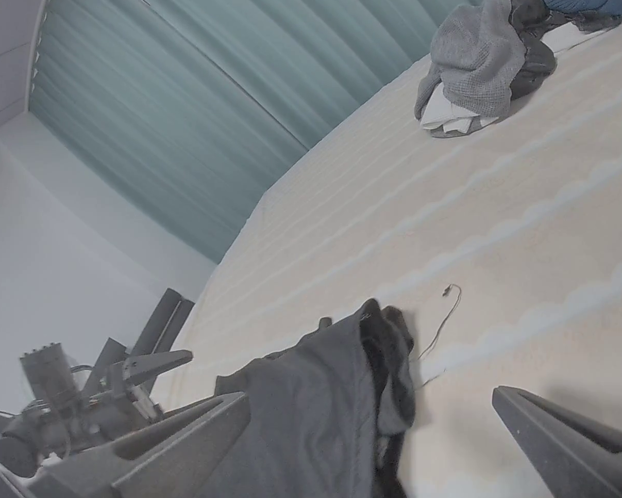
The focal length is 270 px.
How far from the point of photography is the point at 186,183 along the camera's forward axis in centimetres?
207.1

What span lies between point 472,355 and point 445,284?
61mm

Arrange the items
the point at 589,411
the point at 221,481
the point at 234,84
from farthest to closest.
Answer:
the point at 234,84
the point at 221,481
the point at 589,411

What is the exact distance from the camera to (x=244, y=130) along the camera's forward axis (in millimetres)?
1654

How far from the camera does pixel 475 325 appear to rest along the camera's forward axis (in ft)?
0.455

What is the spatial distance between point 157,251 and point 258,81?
1.762 meters

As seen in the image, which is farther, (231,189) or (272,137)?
(231,189)

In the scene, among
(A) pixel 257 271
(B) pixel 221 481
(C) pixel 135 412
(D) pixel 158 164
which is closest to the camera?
(B) pixel 221 481

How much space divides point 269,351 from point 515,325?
0.939 feet

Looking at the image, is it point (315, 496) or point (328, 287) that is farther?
point (328, 287)

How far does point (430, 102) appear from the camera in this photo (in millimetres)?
318

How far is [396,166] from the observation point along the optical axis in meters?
0.376

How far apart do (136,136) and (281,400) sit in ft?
7.705

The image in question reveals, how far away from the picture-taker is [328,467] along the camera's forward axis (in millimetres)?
144

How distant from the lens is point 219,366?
44.7 cm

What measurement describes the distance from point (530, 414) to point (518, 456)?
0.060 meters

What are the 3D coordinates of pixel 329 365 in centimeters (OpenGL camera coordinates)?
(1.2, -9.0, -19.6)

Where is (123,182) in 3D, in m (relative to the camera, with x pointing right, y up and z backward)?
(-1.728, 0.600, -2.224)

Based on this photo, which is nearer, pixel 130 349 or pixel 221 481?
pixel 221 481

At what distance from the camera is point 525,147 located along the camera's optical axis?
18.5cm

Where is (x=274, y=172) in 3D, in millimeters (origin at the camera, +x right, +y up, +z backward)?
(-256, 516, -1816)

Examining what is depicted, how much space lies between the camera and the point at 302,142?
5.291 ft

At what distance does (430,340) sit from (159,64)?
2.084 meters
